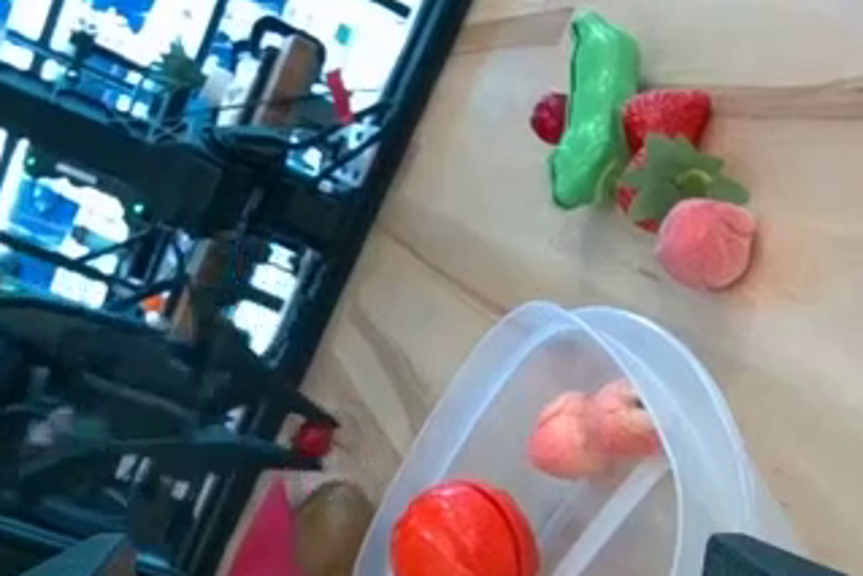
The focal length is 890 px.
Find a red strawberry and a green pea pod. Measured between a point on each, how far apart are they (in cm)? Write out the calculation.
Red strawberry: at (664, 112), depth ~ 33.4 cm
Green pea pod: at (591, 155), depth ~ 36.9 cm
Offset across the image ~ 2.0 cm
Depth offset = 36.9 - 33.4 = 3.5 cm
Total distance = sqrt(offset across the image**2 + depth offset**2) = sqrt(2.0**2 + 3.5**2) = 4.0 cm
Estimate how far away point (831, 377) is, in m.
0.25
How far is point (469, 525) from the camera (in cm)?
31.4
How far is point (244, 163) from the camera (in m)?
0.68
